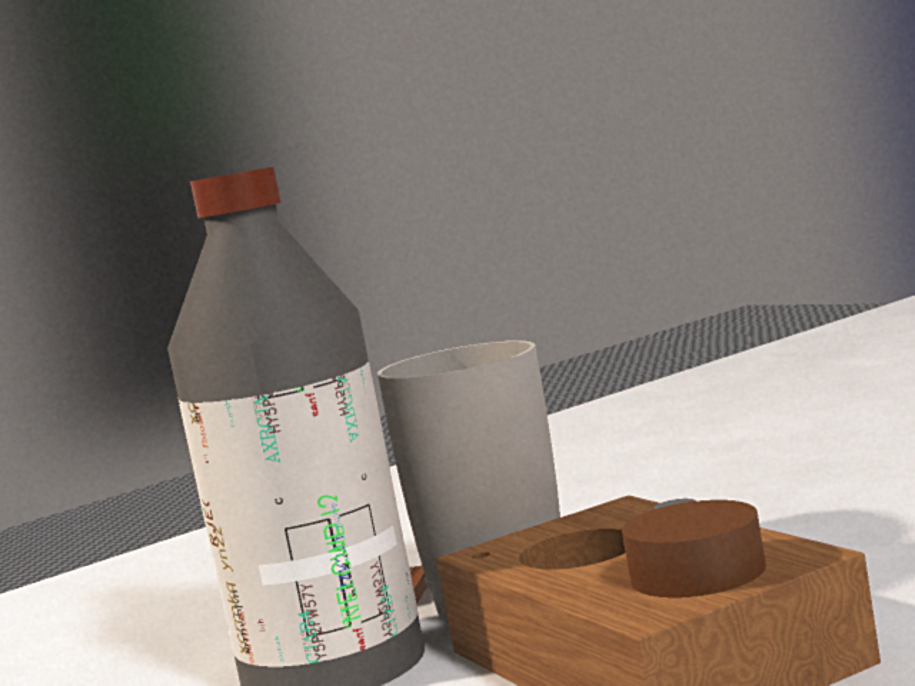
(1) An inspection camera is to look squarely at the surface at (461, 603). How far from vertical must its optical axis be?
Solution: About 90°.
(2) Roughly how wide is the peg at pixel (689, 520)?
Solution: About 4.3 cm.
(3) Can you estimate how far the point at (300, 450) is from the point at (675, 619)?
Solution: About 14.7 cm.
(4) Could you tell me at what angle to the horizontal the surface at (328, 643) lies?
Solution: About 90°.
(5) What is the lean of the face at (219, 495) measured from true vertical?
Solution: About 0°.
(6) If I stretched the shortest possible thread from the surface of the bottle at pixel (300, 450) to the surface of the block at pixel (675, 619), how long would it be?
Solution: About 1.2 cm.
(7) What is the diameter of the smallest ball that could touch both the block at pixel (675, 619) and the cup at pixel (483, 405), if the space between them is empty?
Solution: About 0.4 cm.
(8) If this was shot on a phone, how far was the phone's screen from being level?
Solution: About 82°.
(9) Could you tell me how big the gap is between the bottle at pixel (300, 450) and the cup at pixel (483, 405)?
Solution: About 1.0 cm.
